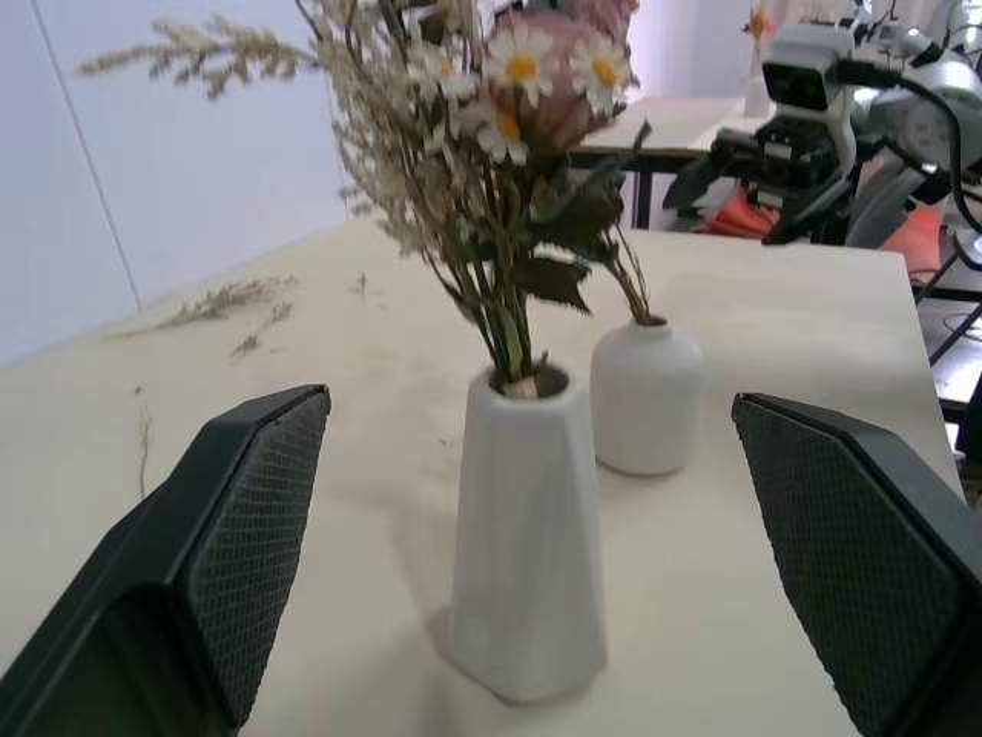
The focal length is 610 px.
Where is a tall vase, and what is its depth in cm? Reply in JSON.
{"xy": [525, 530], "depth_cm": 20.5}
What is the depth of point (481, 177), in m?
0.171
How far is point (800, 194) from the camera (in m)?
0.403
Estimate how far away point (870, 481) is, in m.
0.068
